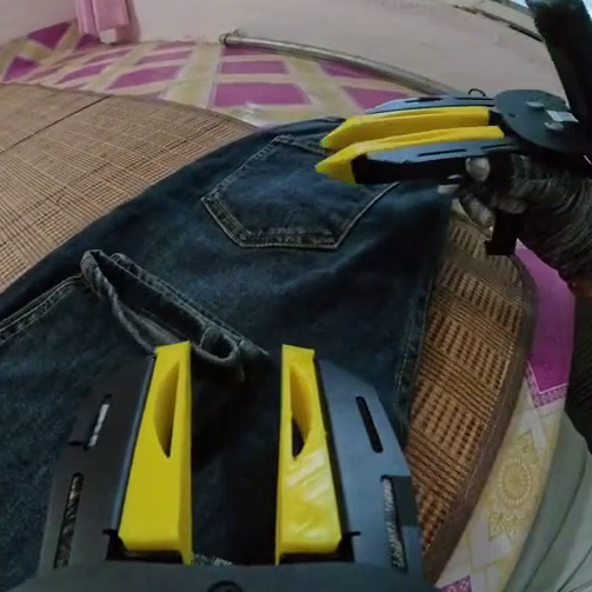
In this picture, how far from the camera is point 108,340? about 177 mm
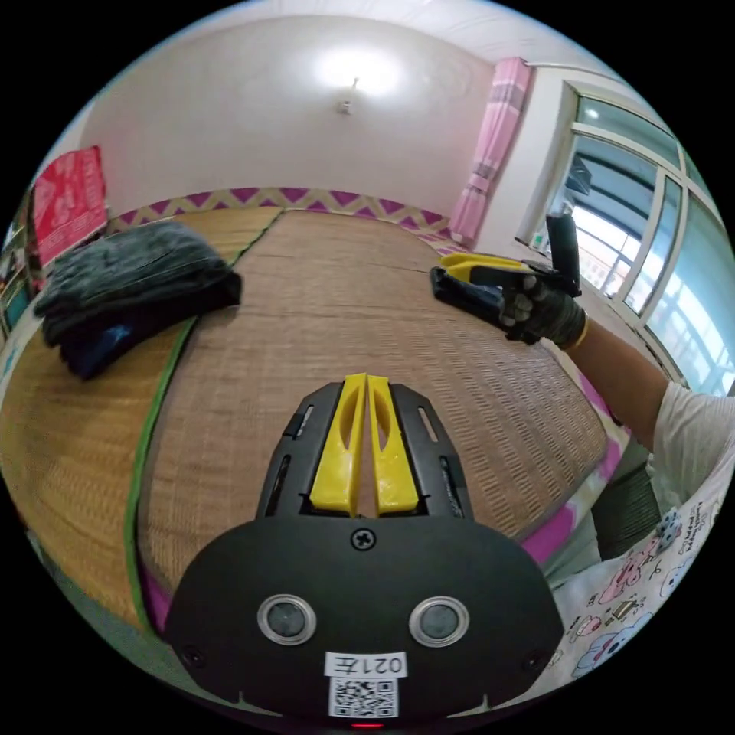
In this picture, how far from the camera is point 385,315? about 454 mm
